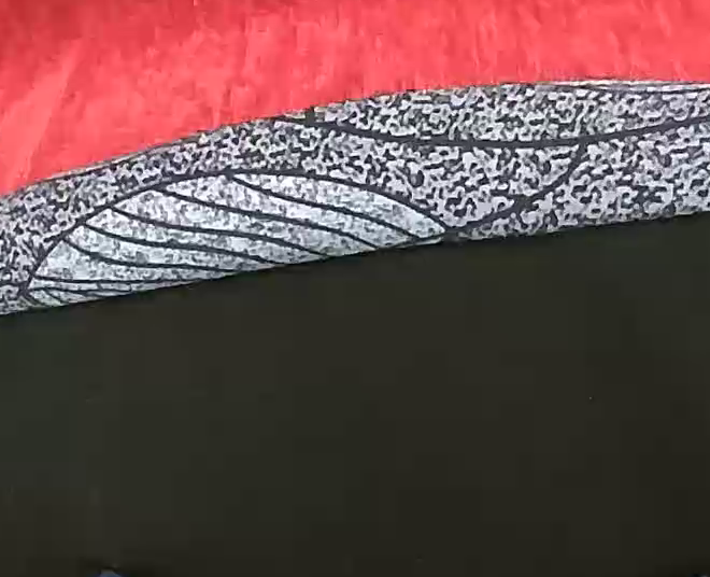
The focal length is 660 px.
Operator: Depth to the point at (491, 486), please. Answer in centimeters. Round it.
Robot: It's roughly 12 centimeters from the lens.
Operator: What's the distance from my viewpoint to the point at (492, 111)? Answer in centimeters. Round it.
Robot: The point at (492, 111) sits about 13 centimeters away.
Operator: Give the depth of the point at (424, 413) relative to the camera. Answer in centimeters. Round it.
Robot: The point at (424, 413) sits about 13 centimeters away.
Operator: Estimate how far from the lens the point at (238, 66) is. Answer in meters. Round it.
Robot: Roughly 0.19 meters.
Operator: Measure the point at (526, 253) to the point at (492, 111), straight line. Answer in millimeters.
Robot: Just about 32 millimeters.
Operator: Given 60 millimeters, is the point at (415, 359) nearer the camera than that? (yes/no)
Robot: no
